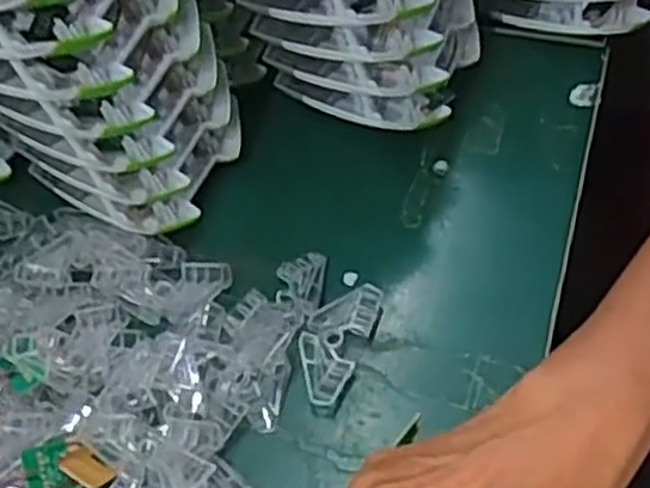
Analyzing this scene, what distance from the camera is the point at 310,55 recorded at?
0.470 m

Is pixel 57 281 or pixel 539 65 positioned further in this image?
pixel 539 65

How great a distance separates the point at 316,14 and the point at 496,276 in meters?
0.165

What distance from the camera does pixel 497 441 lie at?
0.306m

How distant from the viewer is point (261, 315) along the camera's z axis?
429mm

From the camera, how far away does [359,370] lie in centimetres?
41.7

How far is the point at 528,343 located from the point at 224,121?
8.05 inches

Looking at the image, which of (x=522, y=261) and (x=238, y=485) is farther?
(x=522, y=261)

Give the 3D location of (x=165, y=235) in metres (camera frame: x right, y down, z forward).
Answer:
(-0.086, -0.005, 0.458)

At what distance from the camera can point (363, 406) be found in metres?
0.408

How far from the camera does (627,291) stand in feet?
1.091

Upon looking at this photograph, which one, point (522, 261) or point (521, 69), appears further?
point (521, 69)

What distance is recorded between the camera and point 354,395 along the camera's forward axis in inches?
16.19

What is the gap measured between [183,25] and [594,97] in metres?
0.242

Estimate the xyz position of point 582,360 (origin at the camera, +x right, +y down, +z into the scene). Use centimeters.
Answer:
(9.6, 4.3, 31.8)

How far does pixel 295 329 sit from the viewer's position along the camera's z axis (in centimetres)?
42.7

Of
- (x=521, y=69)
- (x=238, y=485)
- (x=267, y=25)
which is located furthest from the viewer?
(x=521, y=69)

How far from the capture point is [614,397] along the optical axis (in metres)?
0.306

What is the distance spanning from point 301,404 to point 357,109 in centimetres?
17.8

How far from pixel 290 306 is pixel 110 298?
93 millimetres

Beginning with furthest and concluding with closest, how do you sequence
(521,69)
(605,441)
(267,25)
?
(521,69), (267,25), (605,441)

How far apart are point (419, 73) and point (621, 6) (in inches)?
5.33

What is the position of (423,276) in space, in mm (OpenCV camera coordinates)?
(52, 17, 449)
